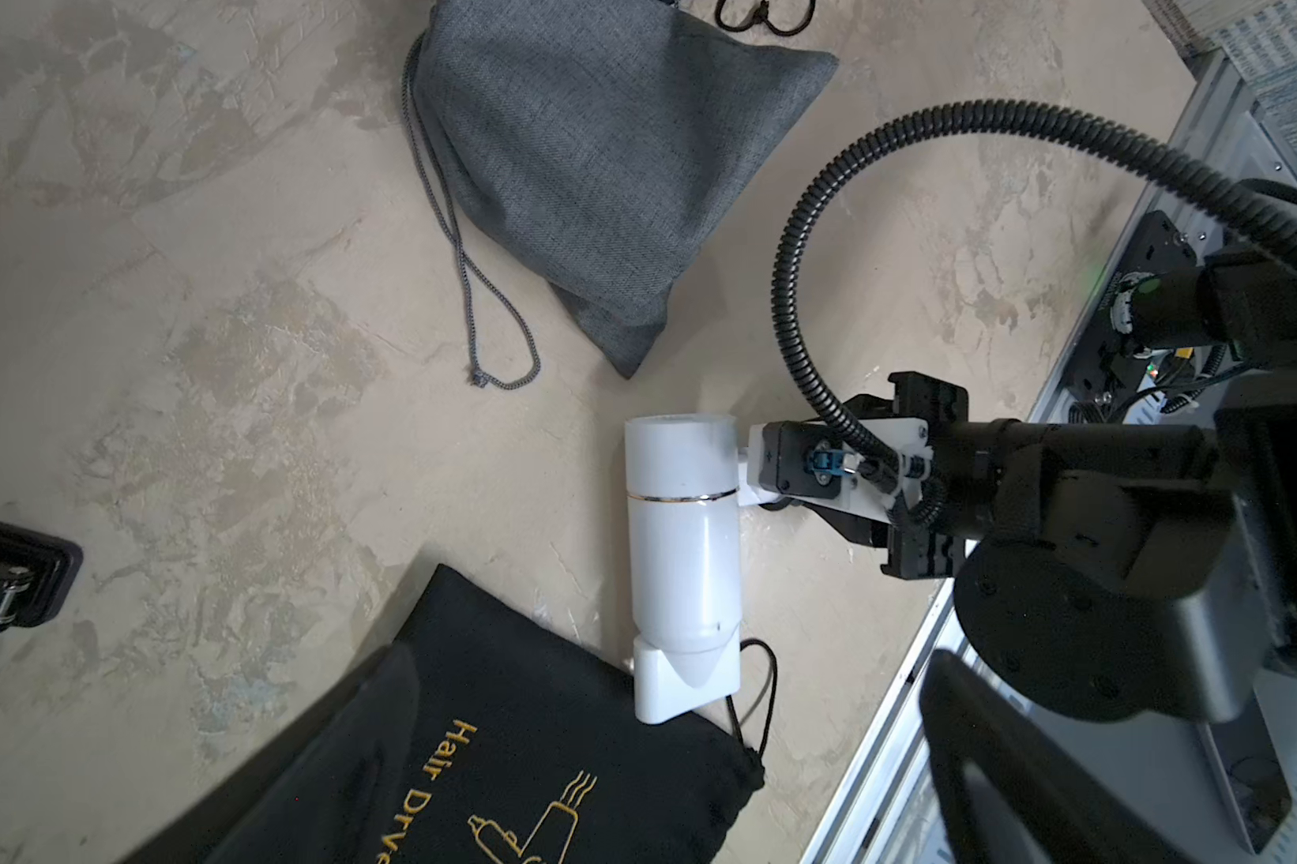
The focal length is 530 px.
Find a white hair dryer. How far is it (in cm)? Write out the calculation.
Location: (681, 539)
Edges: (680, 415), (691, 710)
Apparent span = √((691 - 680)² + (710 - 415)²) = 295 px
Physical span ≈ 16.0 cm
Distance = focal length · physical span / apparent span = 530 · 16.0 / 295 = 28.7 cm
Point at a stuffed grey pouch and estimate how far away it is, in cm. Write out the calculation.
Location: (594, 145)
Edges: (431, 19), (724, 214)
Apparent span = √((724 - 431)² + (214 - 19)²) = 352 px
Physical span ≈ 16.7 cm
Distance = focal length · physical span / apparent span = 530 · 16.7 / 352 = 25.1 cm
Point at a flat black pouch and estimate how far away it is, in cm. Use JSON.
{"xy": [472, 753], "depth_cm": 29.6}
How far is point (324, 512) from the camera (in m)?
0.29
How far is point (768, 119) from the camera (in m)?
0.26
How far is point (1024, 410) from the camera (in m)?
0.44
